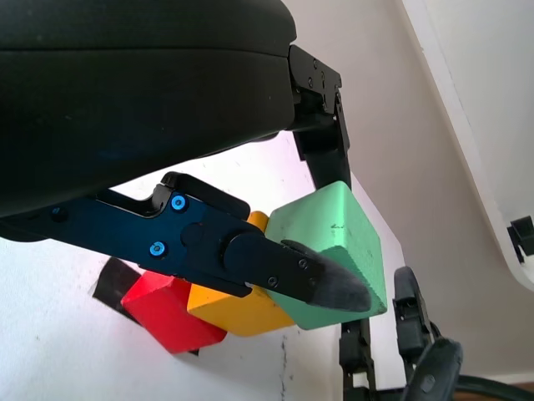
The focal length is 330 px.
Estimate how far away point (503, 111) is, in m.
0.570
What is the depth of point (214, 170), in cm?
27.9
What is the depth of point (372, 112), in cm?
55.1
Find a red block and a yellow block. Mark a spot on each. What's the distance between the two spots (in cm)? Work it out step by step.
Red block: at (156, 300), depth: about 17.3 cm
Yellow block: at (253, 315), depth: about 16.6 cm
Offset in the image plane: about 5.2 cm
Depth offset = 17.3 - 16.6 = 0.7 cm
Distance = sqrt(offset in the image plane^2 + depth offset^2) = sqrt(5.2^2 + 0.7^2) = 5.2 cm
